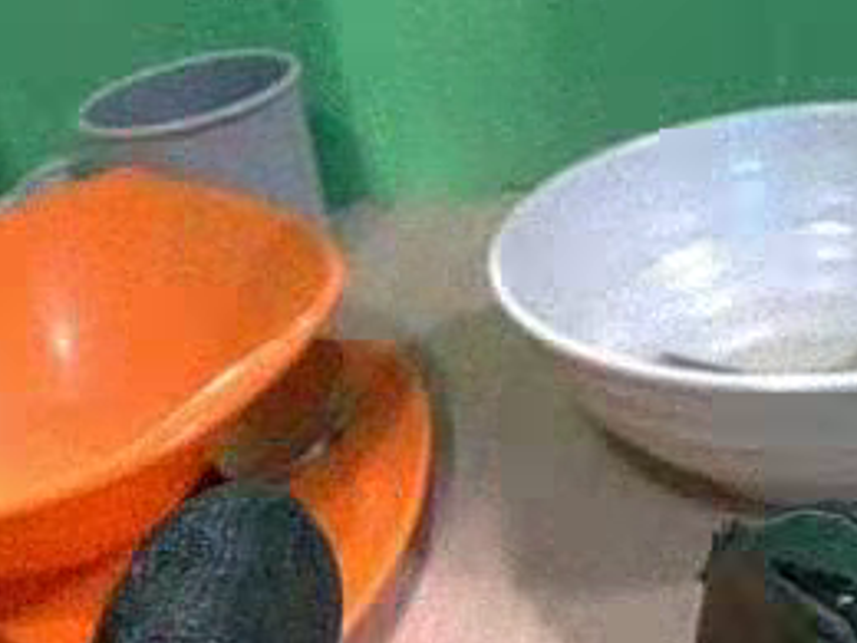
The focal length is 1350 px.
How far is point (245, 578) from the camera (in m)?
0.082
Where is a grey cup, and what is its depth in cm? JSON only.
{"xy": [206, 126], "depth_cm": 43.0}
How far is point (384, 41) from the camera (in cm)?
49.3
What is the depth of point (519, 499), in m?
0.349
